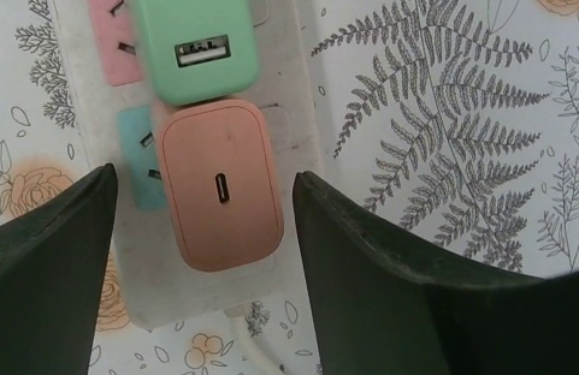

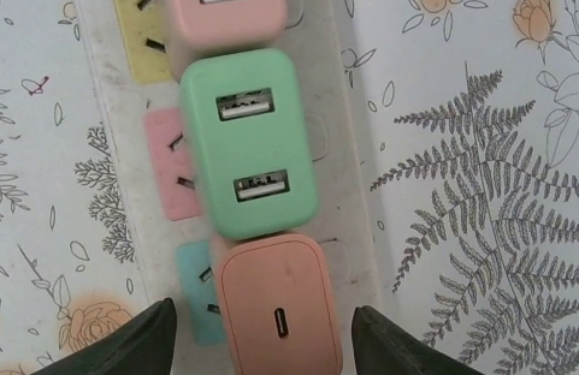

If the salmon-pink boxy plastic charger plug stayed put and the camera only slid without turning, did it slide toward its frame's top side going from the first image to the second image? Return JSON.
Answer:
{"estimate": "yes"}
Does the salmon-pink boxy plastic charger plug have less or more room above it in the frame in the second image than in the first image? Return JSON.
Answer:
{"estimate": "more"}
